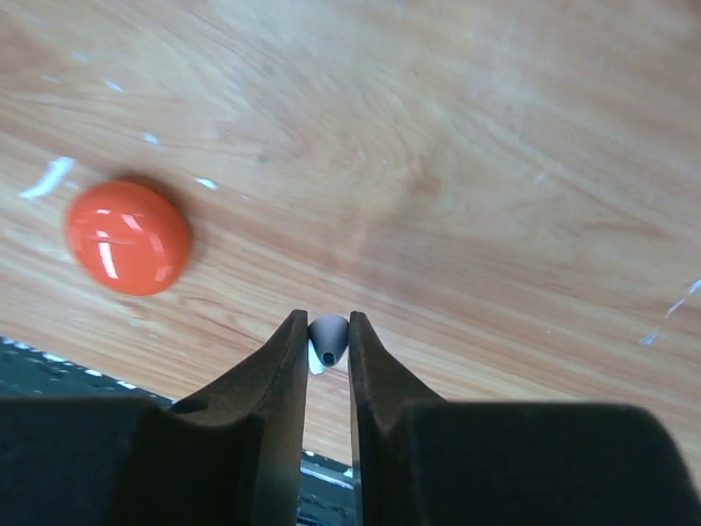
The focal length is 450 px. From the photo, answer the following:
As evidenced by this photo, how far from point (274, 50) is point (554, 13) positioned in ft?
0.28

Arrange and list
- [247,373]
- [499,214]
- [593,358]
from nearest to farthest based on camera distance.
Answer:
[247,373], [499,214], [593,358]

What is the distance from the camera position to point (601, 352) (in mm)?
191

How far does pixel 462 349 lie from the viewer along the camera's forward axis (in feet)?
0.66

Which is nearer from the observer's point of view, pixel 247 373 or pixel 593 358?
pixel 247 373

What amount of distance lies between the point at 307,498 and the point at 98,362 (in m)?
0.15

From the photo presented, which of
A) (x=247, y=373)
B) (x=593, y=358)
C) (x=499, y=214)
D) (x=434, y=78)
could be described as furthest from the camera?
(x=593, y=358)

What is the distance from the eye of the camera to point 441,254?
0.18 metres

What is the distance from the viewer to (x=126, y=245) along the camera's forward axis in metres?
0.17

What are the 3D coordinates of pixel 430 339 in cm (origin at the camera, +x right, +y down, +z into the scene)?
(3.5, 3.4, 20.0)

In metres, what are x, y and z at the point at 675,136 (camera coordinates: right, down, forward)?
(0.105, -0.041, 0.144)

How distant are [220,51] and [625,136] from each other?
0.450 ft

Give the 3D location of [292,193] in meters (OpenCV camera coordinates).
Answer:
(-0.022, -0.027, 0.173)

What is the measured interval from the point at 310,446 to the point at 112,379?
0.12 m

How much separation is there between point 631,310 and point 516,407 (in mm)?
175

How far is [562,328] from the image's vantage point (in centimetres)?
18.7

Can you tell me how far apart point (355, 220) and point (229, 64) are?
0.07 m

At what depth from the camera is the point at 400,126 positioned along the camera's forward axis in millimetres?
155

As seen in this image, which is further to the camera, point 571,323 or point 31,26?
point 571,323

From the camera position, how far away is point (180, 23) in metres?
0.15

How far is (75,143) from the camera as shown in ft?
0.58

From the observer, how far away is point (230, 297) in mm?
205

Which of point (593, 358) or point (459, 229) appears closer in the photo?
point (459, 229)
